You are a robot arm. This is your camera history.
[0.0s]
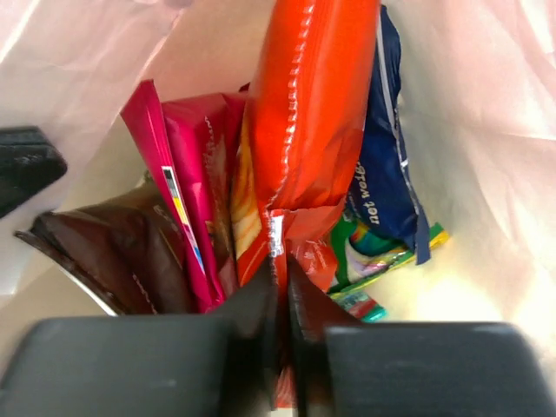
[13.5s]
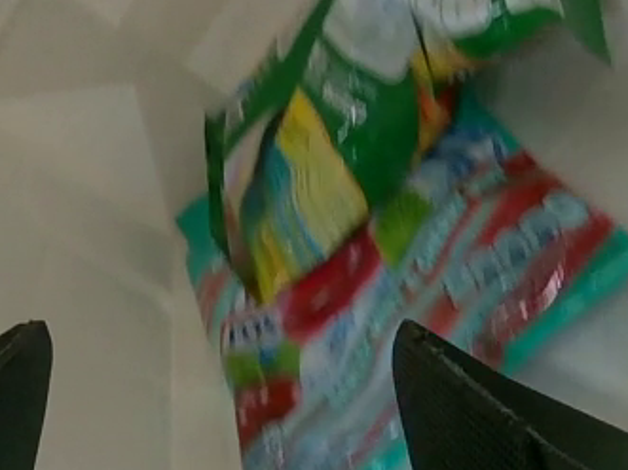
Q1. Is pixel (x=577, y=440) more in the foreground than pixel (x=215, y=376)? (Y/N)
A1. Y

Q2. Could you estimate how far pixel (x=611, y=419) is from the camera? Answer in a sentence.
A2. It's 230 millimeters away.

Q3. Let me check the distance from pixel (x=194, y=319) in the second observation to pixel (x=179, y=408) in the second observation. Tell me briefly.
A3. 43 millimeters

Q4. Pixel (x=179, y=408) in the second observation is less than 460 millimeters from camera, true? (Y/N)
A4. Y

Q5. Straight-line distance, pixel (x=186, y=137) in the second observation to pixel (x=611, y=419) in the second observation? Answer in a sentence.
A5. It's about 232 millimeters.

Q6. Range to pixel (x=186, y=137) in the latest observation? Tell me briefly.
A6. Approximately 372 millimeters.

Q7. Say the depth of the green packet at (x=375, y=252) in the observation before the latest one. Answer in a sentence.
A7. The depth is 259 millimeters.

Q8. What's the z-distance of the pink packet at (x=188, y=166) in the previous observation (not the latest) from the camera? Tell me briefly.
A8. 123 millimeters, roughly.

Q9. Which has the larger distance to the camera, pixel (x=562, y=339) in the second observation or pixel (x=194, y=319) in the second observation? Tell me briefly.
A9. Pixel (x=194, y=319) in the second observation, I'd say.

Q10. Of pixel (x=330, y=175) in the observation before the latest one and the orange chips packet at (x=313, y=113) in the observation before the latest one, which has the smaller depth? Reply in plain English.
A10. the orange chips packet at (x=313, y=113) in the observation before the latest one

